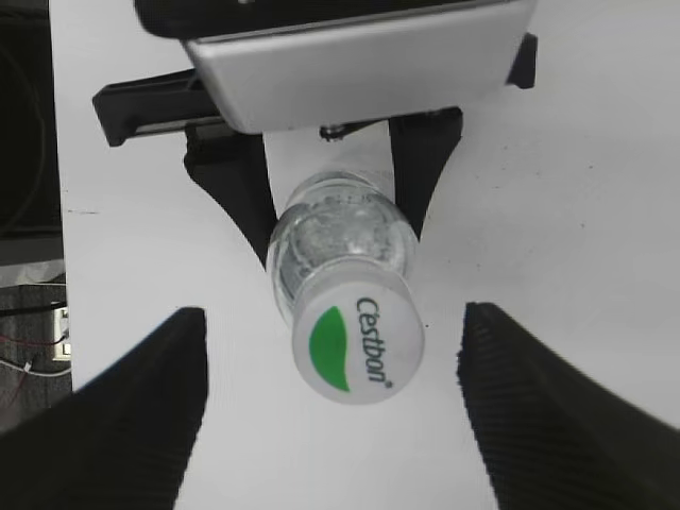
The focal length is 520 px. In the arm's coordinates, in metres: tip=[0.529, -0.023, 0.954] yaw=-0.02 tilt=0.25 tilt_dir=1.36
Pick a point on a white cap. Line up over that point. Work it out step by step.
White cap: pixel (358, 342)
Spot straight below the gripper: (337, 344)
Offset right in the picture ≈ 0.005 m
Offset up in the picture ≈ 0.001 m
Picture right, in the arm's axes = (cos(yaw), sin(yaw)) = (cos(-0.02), sin(-0.02)) = (1.000, -0.020)
Picture up, in the arm's axes = (-sin(yaw), cos(yaw)) = (0.020, 1.000)
Move = offset right × picture right + offset up × picture up = 0.005 × (1.000, -0.020) + 0.001 × (0.020, 1.000) = (0.005, 0.001) m
New position = tip + move = (0.529, -0.023) + (0.005, 0.001) = (0.534, -0.022) m
Distance to move = √(0.005² + 0.001²) = 0.005 m
Lined up before the move (within 0.02 m)? 0.005 < 0.02, so yes
